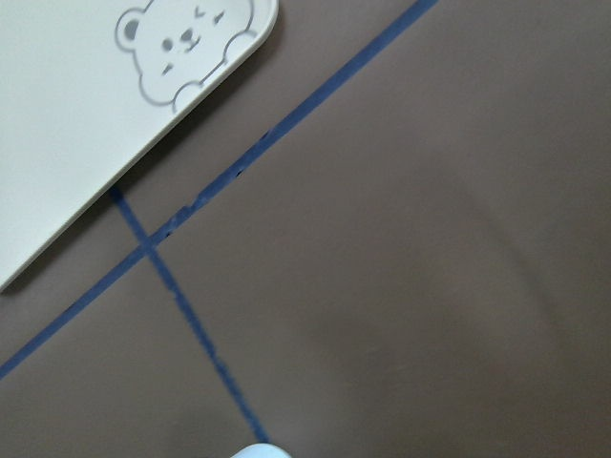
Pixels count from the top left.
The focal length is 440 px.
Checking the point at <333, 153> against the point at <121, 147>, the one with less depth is the point at <333, 153>.
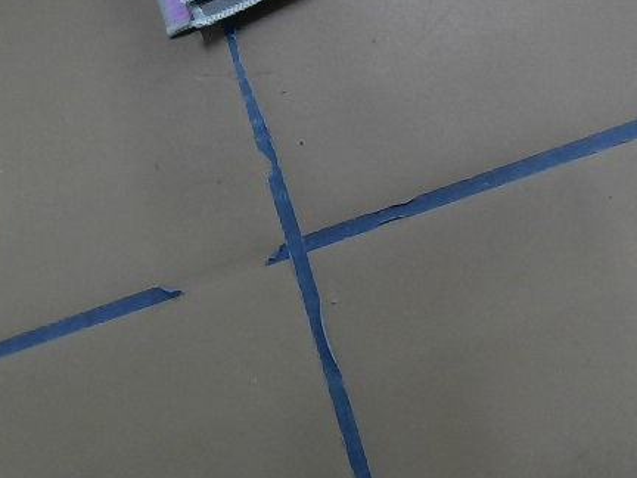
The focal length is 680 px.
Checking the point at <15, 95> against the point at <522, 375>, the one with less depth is the point at <522, 375>.
